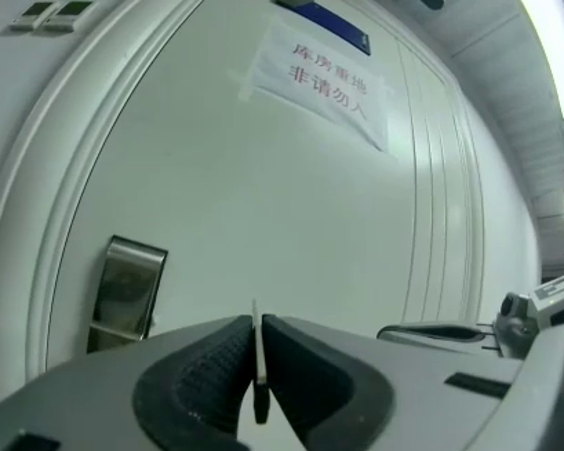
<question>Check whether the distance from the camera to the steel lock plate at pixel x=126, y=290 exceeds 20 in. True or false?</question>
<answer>false</answer>
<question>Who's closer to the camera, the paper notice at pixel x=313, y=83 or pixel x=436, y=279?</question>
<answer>paper notice at pixel x=313, y=83</answer>
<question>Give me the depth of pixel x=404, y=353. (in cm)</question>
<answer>6.6</answer>
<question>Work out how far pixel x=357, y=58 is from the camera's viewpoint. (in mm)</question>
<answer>427</answer>
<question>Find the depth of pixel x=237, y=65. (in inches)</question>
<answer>11.4</answer>
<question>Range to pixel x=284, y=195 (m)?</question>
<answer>0.300</answer>
